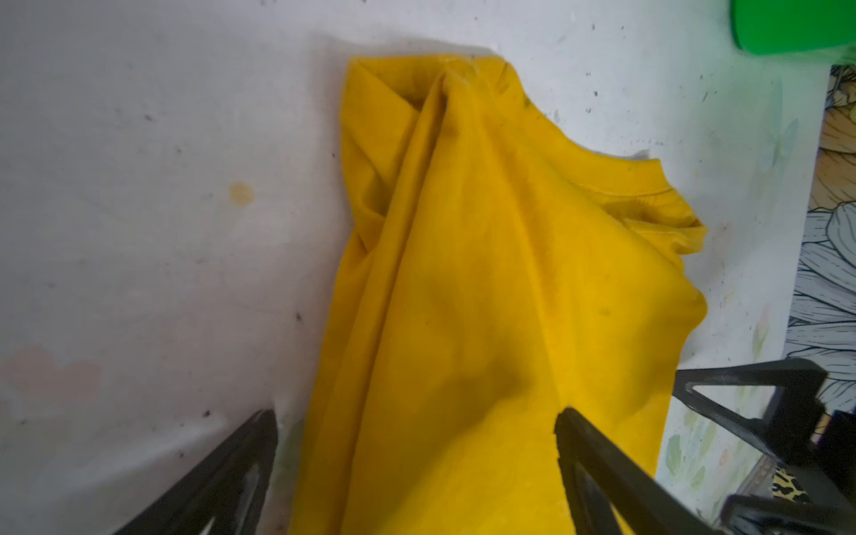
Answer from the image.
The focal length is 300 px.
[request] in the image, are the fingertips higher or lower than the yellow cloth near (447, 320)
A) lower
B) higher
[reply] A)
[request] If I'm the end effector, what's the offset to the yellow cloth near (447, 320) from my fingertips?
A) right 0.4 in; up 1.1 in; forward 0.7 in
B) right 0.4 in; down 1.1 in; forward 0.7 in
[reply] A)
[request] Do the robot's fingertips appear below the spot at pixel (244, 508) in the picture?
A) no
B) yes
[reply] A)
